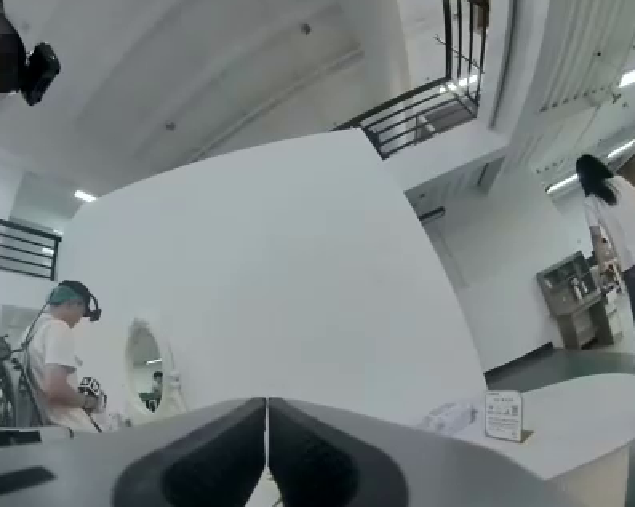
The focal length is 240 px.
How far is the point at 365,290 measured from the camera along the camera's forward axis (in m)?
0.99

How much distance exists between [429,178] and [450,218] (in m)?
1.46

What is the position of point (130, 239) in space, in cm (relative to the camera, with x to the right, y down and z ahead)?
(-156.9, -16.1, 166.5)

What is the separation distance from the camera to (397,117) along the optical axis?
3.37m

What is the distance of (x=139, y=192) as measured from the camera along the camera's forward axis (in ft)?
5.95

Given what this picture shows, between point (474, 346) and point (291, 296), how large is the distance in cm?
75.9

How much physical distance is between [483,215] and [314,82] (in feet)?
14.15

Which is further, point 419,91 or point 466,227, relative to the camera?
point 466,227

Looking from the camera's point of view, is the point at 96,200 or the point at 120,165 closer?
the point at 96,200

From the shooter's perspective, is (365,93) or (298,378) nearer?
(298,378)

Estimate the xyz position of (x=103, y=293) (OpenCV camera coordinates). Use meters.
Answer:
(-1.926, 0.329, 1.626)

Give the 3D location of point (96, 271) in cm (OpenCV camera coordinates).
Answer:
(-217.8, 12.6, 177.6)

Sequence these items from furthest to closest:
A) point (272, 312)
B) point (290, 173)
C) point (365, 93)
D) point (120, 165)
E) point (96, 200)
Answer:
point (365, 93)
point (120, 165)
point (96, 200)
point (290, 173)
point (272, 312)

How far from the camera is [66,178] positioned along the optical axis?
373.6 centimetres

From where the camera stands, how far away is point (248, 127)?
17.368 ft

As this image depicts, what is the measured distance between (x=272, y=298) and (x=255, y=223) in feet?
1.41

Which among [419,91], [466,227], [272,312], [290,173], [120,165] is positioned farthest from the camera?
[120,165]

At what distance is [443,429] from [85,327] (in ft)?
9.34

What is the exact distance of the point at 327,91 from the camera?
5.22 meters

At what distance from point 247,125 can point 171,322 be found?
532.7 centimetres

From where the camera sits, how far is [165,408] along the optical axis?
3.428 ft

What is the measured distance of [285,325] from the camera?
104.0 cm

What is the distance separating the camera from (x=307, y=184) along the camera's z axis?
48.29 inches
